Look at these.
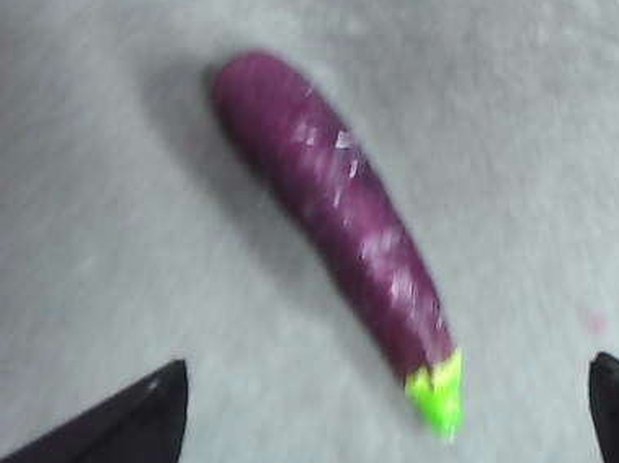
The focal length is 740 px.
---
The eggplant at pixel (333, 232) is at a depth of 11.1 inches.
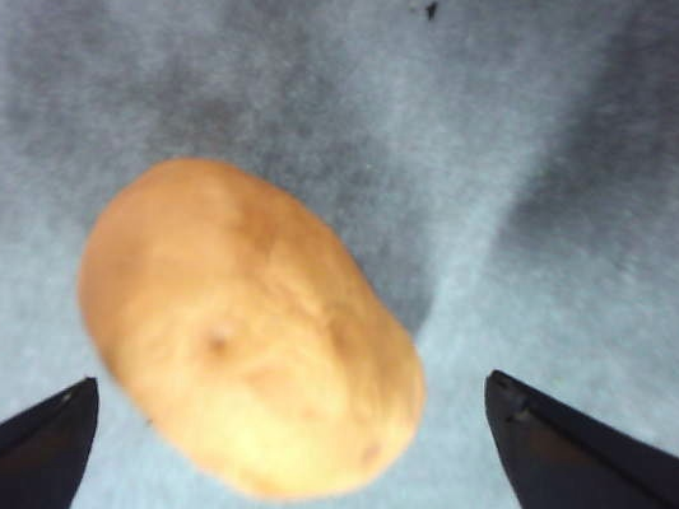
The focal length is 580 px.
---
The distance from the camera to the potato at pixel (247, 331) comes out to 4.5 inches.
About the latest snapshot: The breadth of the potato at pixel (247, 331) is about 2.3 inches.
